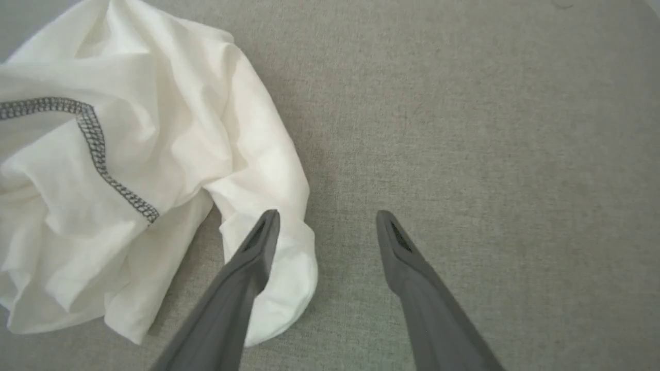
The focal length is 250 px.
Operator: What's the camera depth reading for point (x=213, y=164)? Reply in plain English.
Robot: Looking through the camera, point (x=213, y=164) is about 13.2 cm away.
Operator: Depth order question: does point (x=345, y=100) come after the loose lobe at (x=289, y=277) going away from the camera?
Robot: yes
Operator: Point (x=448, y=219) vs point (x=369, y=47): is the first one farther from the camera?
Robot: no
